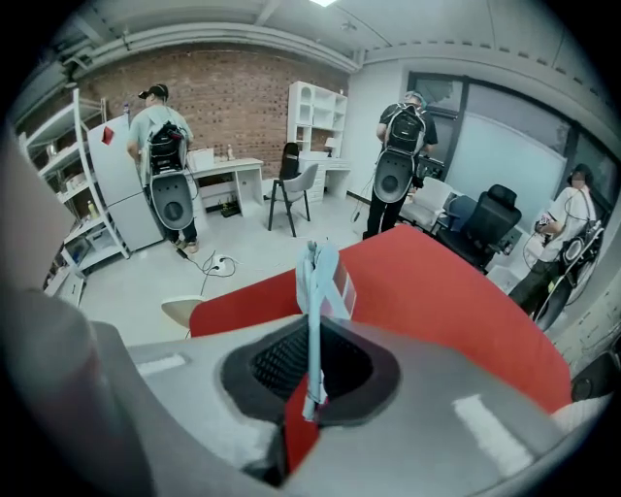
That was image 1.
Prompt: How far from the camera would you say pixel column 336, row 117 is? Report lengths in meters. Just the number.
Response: 2.19

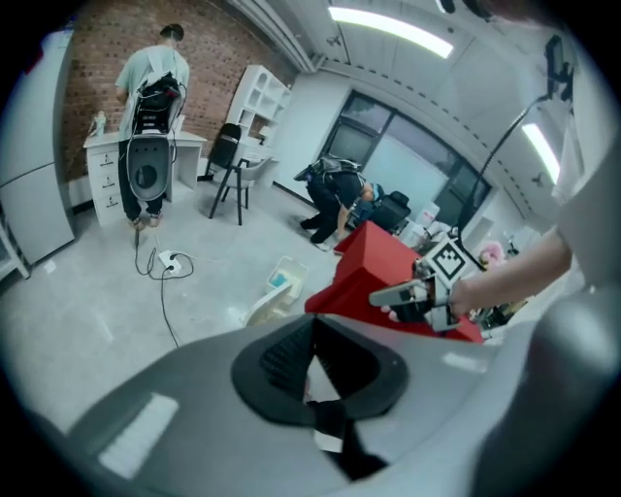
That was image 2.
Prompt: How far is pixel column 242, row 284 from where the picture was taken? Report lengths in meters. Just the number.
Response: 1.03

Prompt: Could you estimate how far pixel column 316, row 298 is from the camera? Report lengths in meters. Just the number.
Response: 0.50

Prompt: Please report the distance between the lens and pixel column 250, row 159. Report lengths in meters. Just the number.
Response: 1.93

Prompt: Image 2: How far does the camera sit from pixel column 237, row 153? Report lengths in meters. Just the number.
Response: 1.78

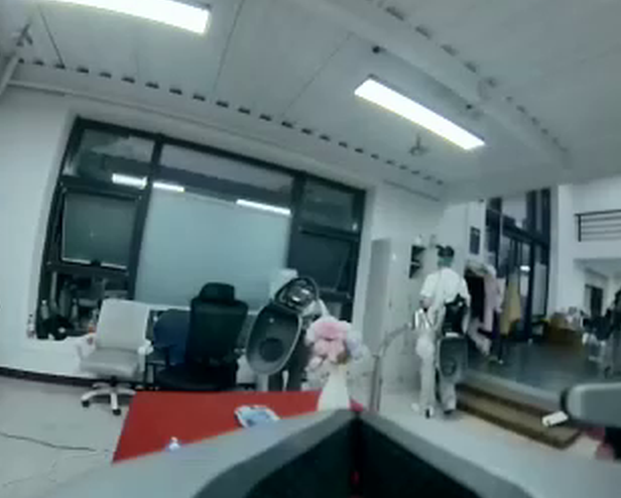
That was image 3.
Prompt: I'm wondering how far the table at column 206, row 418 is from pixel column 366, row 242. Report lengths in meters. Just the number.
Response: 3.42

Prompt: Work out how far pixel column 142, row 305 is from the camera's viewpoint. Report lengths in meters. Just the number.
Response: 2.67

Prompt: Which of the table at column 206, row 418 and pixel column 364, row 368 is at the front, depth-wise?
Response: table at column 206, row 418

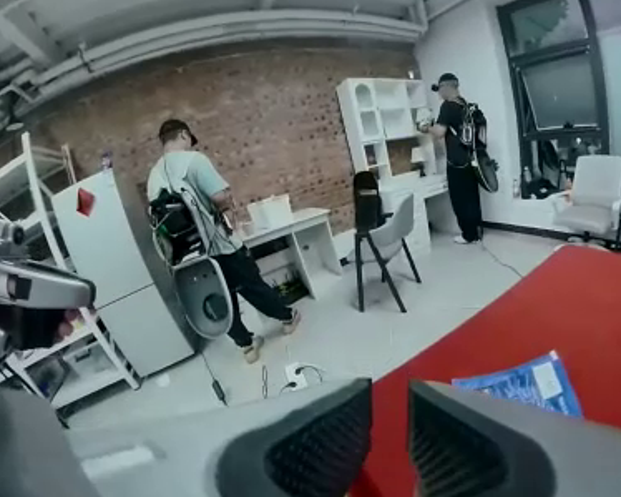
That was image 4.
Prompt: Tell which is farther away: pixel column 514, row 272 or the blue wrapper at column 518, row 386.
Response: pixel column 514, row 272

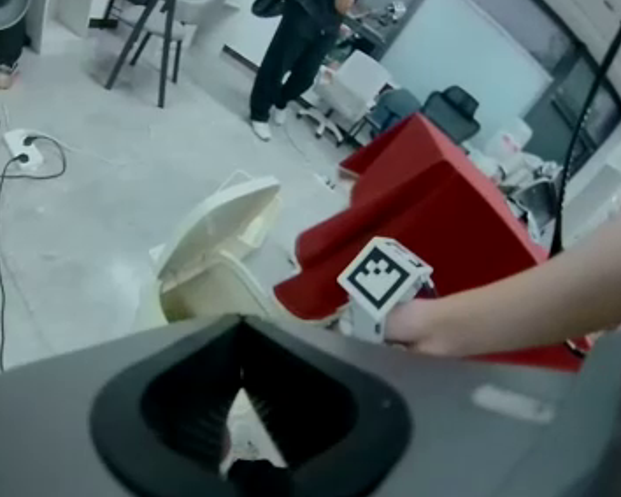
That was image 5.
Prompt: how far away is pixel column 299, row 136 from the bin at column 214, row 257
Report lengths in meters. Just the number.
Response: 1.91

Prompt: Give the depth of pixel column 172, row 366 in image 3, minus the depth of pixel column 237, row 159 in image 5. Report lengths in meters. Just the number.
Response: 0.87

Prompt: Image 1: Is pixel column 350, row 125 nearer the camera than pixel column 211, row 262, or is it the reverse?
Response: pixel column 211, row 262

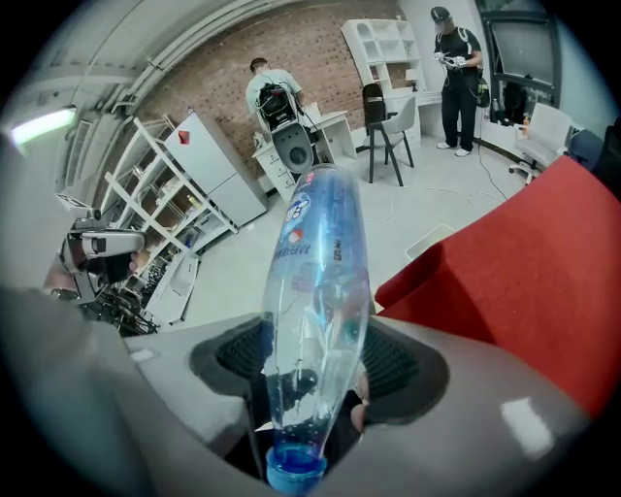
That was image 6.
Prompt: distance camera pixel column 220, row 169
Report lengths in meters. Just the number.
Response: 1.45

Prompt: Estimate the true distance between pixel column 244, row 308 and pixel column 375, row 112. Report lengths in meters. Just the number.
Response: 2.77

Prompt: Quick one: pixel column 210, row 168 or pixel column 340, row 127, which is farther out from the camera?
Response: pixel column 340, row 127

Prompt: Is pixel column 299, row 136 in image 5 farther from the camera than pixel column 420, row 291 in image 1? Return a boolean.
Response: True

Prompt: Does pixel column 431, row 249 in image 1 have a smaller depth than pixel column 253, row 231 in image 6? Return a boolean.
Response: True

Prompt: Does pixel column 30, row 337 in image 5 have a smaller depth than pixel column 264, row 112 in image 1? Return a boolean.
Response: True

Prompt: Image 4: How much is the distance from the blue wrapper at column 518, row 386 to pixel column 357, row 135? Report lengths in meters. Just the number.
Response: 2.60

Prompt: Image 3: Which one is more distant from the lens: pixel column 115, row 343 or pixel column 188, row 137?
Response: pixel column 188, row 137

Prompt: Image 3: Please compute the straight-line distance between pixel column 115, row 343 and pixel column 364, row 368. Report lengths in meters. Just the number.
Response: 2.64

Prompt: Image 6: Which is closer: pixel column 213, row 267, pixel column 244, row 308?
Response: pixel column 244, row 308

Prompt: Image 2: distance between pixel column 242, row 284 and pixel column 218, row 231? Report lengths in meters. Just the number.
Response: 0.67

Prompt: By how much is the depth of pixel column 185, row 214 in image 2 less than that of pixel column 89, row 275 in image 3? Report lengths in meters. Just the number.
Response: 1.58

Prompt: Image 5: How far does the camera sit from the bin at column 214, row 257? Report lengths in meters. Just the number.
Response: 0.51

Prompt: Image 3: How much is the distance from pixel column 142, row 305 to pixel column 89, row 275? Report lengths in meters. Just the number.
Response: 0.79

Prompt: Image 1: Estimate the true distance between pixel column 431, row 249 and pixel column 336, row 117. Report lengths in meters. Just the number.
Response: 2.98

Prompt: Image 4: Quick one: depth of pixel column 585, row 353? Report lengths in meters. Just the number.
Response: 0.16

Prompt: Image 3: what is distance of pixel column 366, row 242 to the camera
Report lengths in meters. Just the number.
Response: 4.04

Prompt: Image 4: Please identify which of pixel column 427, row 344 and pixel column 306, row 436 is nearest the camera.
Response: pixel column 306, row 436

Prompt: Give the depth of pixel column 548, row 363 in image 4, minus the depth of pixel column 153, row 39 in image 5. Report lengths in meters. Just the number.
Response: -1.26

